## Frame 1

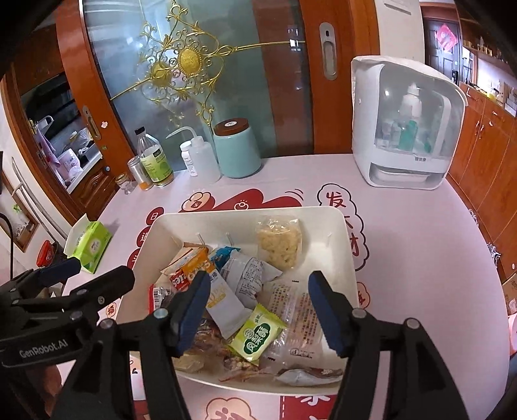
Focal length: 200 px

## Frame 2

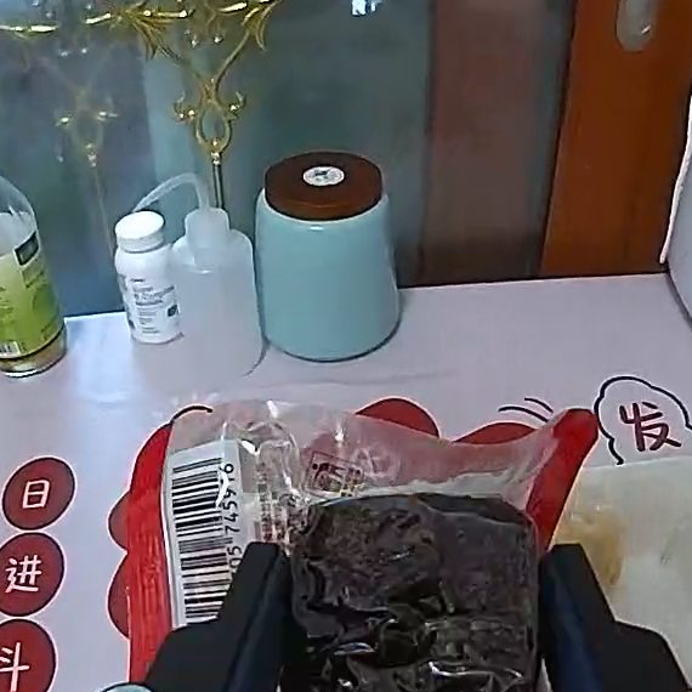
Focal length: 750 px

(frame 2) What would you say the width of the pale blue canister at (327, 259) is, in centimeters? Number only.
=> 10.3
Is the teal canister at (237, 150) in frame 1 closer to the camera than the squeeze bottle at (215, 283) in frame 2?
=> Yes.
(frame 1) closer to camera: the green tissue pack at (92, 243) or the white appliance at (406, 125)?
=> white appliance
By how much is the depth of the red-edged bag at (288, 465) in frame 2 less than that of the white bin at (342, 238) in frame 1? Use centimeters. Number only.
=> 12.0
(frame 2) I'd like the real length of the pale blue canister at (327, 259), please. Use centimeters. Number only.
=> 15.9
